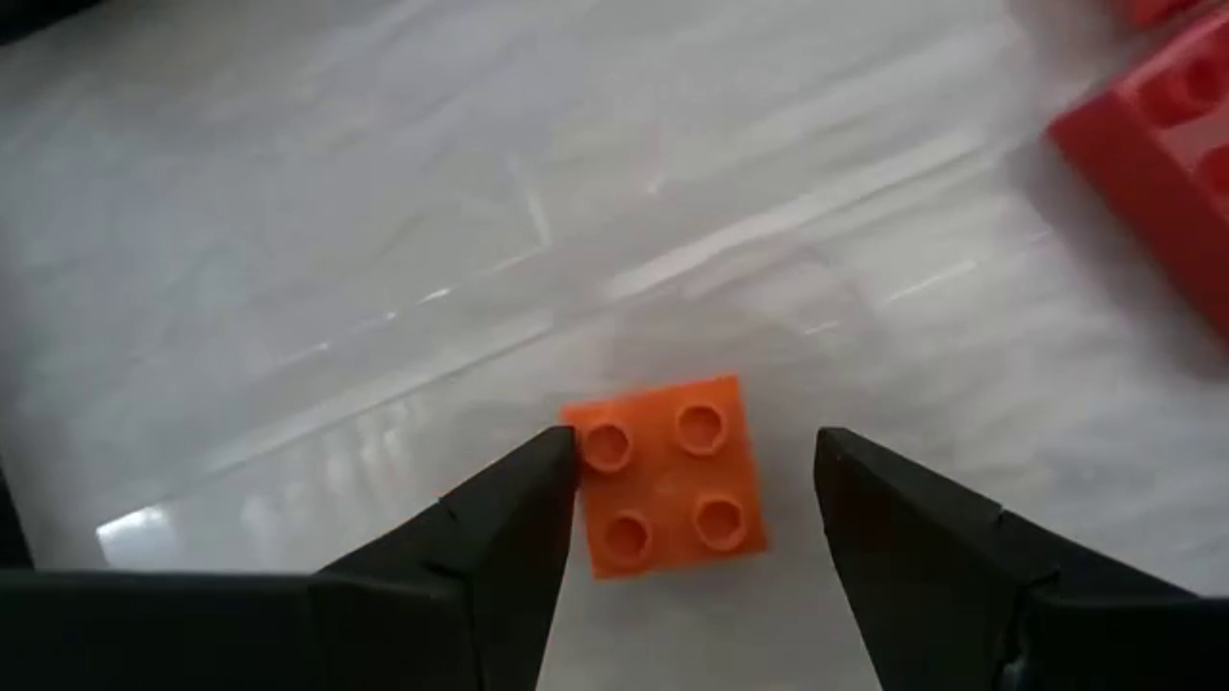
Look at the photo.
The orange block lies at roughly 0.104 metres from the camera.
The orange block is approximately 0.029 metres in width.
